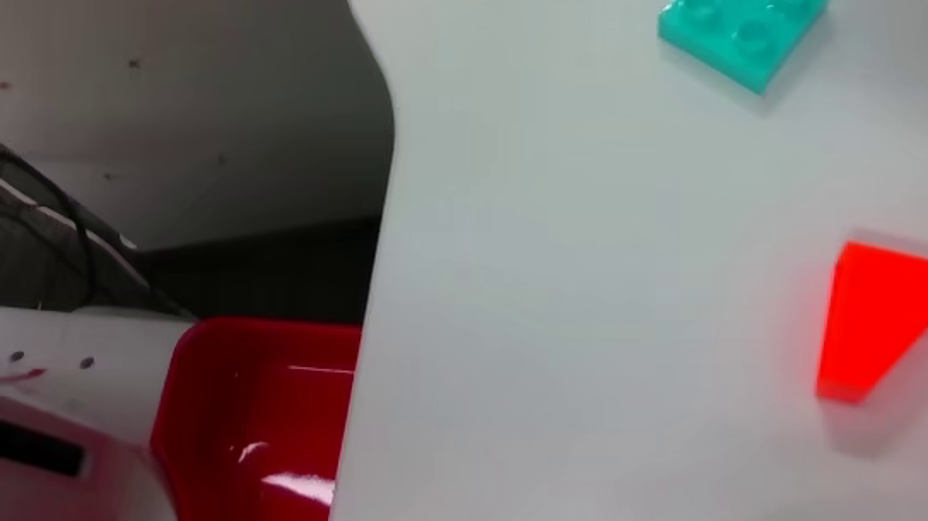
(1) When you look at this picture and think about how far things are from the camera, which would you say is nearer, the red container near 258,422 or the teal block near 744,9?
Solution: the teal block
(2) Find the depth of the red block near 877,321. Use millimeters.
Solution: approximately 217 mm
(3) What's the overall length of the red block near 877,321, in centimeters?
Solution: approximately 3.0 cm
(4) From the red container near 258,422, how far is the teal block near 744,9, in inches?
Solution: approximately 22.7 in
